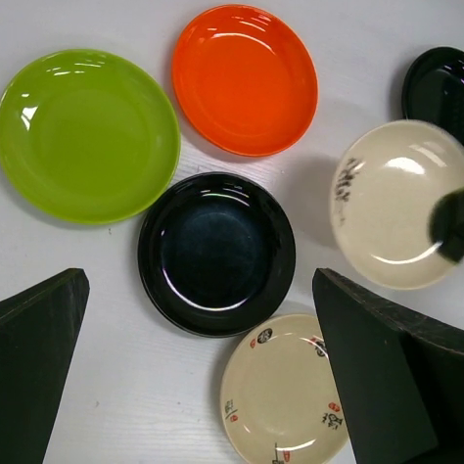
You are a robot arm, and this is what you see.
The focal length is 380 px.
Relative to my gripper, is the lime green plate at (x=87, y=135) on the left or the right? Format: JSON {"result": "left"}
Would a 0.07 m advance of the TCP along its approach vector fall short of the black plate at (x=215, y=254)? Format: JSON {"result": true}
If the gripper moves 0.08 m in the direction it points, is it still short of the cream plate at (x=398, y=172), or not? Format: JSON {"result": true}
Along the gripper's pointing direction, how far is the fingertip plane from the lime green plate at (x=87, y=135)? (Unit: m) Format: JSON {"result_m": 0.193}
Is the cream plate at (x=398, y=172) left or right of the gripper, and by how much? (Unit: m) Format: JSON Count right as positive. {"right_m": 0.177}
